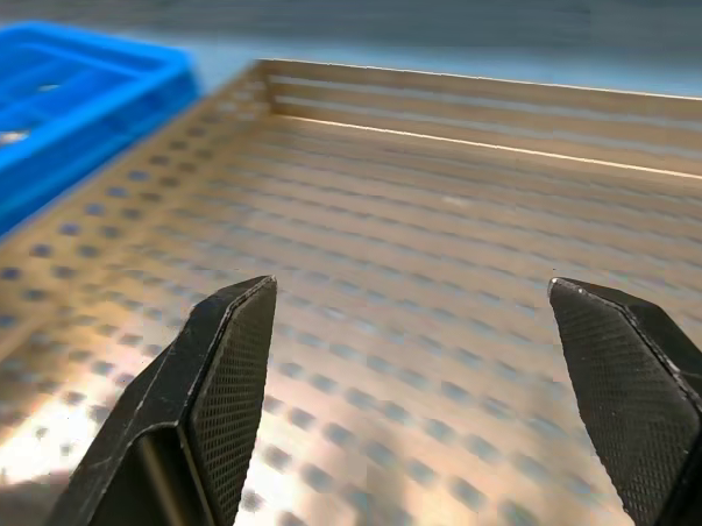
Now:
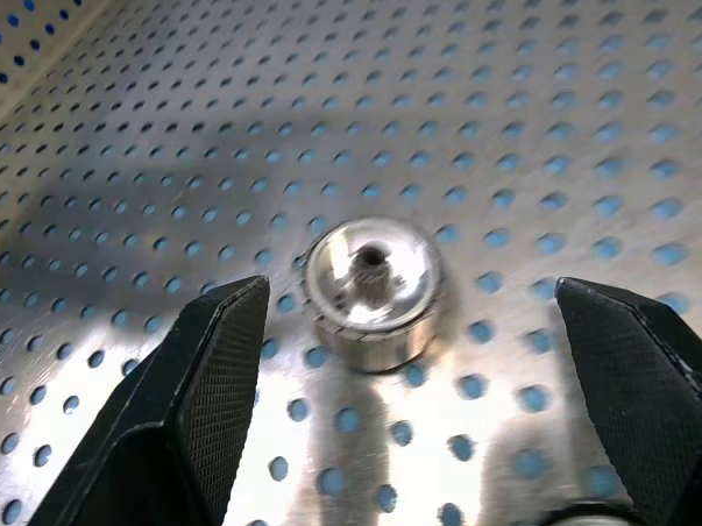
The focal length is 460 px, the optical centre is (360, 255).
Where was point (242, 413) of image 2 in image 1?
on the gripper
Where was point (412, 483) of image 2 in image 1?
out of view
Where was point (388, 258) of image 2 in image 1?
out of view
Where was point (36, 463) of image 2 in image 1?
out of view
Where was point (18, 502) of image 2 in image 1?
out of view
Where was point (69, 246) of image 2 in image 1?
out of view
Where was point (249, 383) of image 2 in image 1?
on the gripper
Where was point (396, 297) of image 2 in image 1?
out of view
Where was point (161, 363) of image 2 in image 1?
on the gripper
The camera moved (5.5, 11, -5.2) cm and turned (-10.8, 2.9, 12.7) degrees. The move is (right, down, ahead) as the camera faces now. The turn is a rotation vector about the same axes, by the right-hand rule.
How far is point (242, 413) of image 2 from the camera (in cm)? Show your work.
Same point in image 1: it moves with the camera, so can't triangulate
Estimated depth: about 8.3 cm
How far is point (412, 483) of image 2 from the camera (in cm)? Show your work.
Same point in image 1: out of view, so can't triangulate
Estimated depth: about 11.0 cm
